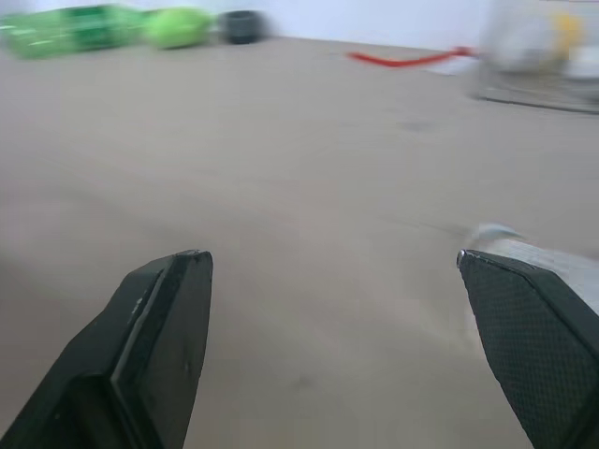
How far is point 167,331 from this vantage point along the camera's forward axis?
0.06 meters

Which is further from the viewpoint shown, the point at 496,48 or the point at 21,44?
the point at 21,44

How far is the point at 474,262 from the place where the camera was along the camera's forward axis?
3.73 inches

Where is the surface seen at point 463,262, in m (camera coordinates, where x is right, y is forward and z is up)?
(0.045, 0.101, -0.011)

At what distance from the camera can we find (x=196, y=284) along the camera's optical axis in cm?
8.4

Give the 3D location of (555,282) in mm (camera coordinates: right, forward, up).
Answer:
(51, 72, -12)

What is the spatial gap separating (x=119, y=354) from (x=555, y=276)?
3.24 inches

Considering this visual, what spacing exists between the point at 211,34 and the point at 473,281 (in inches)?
25.60

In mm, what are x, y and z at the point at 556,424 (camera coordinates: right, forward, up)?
(45, 64, -35)

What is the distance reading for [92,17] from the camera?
23.07 inches

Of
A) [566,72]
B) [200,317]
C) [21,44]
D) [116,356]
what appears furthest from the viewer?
[21,44]

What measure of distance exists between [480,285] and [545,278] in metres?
0.02

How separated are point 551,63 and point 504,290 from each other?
43.0cm

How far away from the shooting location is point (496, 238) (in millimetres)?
208

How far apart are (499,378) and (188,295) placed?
7.1 centimetres

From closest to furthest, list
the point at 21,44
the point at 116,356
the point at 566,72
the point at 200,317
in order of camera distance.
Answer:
the point at 116,356, the point at 200,317, the point at 566,72, the point at 21,44

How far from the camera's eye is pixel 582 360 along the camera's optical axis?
2.31 inches

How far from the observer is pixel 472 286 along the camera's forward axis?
9.7 cm

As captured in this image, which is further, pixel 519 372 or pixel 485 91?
pixel 485 91

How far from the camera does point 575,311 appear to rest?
0.213ft

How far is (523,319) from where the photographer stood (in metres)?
0.07

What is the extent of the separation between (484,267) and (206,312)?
70 mm
